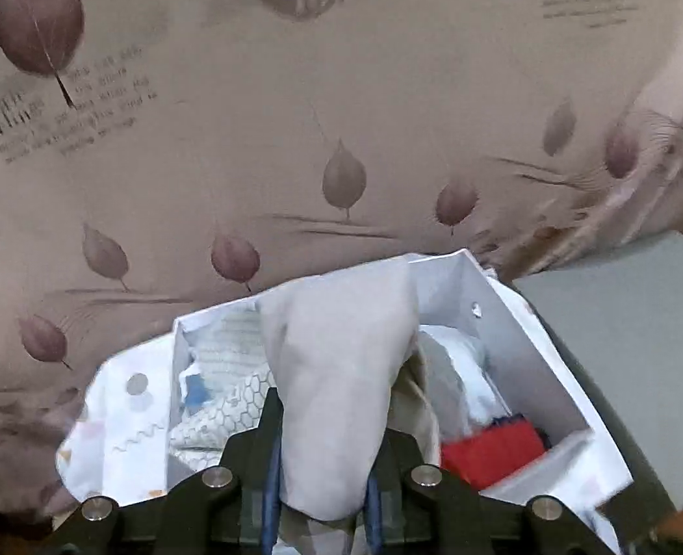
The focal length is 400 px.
**Question:** Measure how far point (193, 82) and point (457, 149) are from each other. (Unit: m) Format: JSON
**Answer:** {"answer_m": 0.299}

**Question:** Tell me which of point (260, 211) and point (193, 82) sits nearer to the lens. Format: JSON
**Answer:** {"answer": "point (193, 82)"}

**Question:** I'd like the distance from the camera to point (135, 192). (Unit: m) Format: JSON
**Answer:** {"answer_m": 0.371}

**Question:** How far back from the lens is point (457, 149) in m? Format: JSON
**Answer:** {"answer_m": 0.444}

